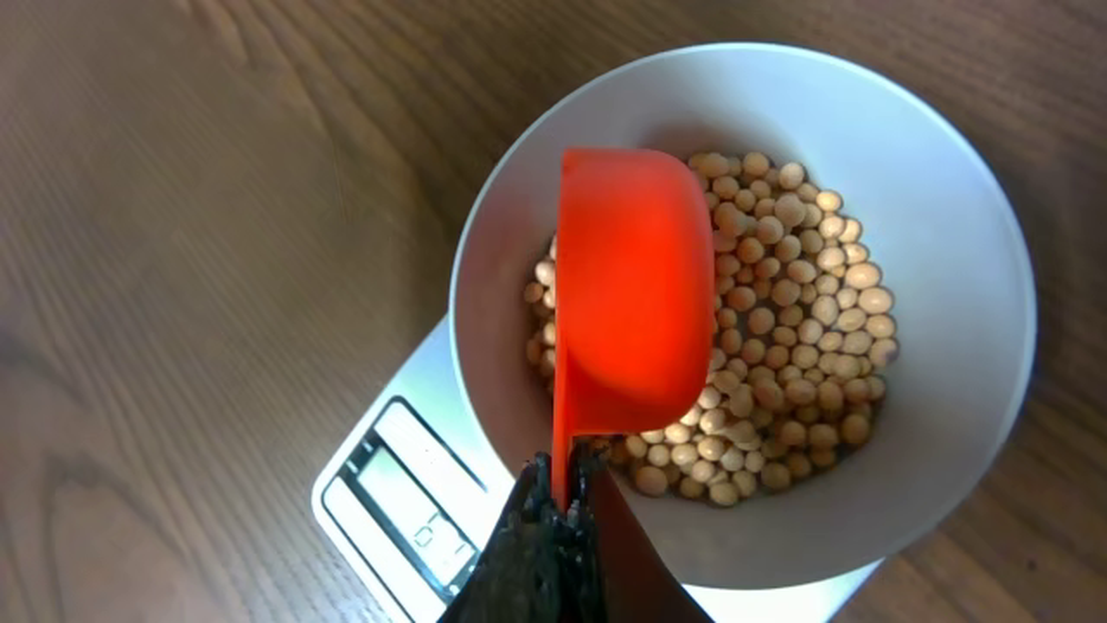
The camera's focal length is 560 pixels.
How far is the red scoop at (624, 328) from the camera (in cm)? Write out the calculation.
Physical size ≈ 2.9 cm
Edges: (558, 327), (712, 331)
Size in pixels = √((712 - 558)² + (331 - 327)²) = 154 px
Distance from the camera = focal length × physical size / size in pixels = 560 × 2.9 / 154 = 10.5 cm
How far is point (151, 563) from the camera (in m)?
0.250
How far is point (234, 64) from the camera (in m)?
0.296
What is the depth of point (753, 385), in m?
0.149
